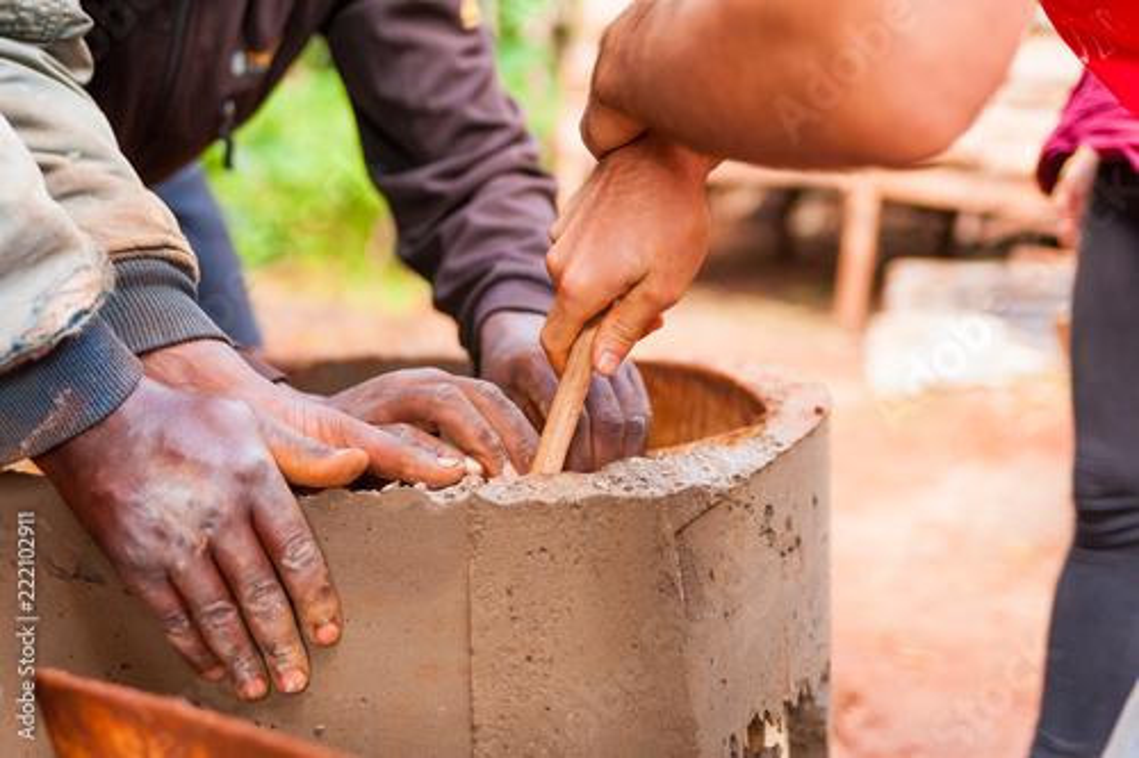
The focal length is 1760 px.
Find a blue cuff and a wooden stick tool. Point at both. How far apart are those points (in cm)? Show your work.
Blue cuff: at (156, 306), depth ~ 110.3 cm
Wooden stick tool: at (566, 404), depth ~ 114.2 cm
Offset in the image plane ~ 26.4 cm
Depth offset = 114.2 - 110.3 = 3.9 cm
Distance = sqrt(offset in the image plane**2 + depth offset**2) = sqrt(26.4**2 + 3.9**2) = 26.7 cm
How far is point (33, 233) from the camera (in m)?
1.01
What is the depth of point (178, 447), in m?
1.04
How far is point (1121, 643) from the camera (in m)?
1.32
